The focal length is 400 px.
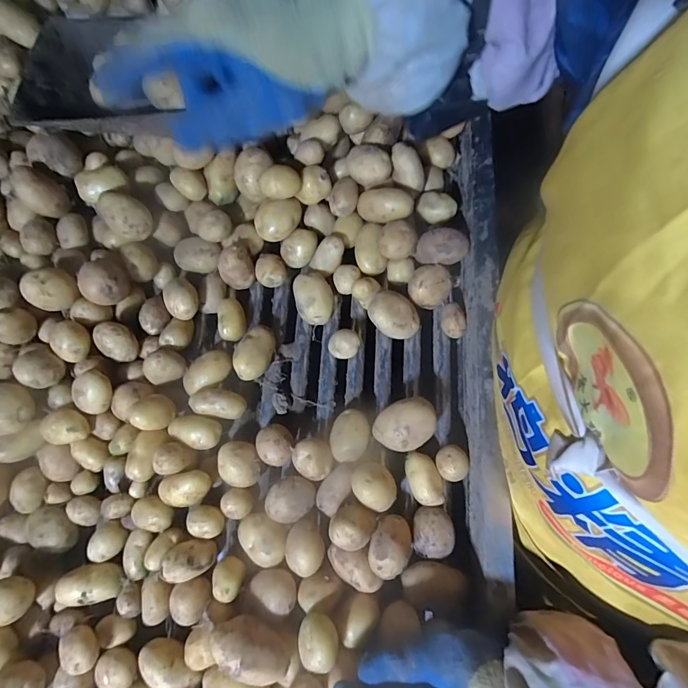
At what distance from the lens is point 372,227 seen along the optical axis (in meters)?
0.453

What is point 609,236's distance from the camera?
0.148 meters

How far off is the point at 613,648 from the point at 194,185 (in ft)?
1.753

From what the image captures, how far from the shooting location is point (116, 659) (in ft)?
1.166

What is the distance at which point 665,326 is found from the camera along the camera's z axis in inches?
5.31

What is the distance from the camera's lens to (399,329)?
1.370ft

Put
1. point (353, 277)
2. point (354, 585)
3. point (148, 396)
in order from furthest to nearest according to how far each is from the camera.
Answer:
1. point (353, 277)
2. point (148, 396)
3. point (354, 585)

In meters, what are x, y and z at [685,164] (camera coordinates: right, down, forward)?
(0.104, -0.055, 0.124)

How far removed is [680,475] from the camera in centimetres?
13.7

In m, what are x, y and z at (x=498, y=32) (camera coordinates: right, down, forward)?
(0.099, -0.201, 0.261)

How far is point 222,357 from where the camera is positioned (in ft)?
1.405

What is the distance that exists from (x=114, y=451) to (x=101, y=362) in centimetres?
9.2

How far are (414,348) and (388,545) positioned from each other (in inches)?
7.76

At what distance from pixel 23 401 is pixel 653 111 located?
0.508 m

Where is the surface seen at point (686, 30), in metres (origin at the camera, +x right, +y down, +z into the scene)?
(0.108, -0.099, 0.128)

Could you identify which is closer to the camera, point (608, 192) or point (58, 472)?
point (608, 192)

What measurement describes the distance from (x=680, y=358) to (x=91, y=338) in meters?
0.467

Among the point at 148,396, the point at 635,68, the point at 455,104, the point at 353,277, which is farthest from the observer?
the point at 353,277

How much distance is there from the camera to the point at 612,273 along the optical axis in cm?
14.9

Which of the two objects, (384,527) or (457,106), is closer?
(457,106)

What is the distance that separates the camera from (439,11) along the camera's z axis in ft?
0.758

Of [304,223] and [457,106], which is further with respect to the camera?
[304,223]

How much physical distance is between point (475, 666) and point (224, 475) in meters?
0.255
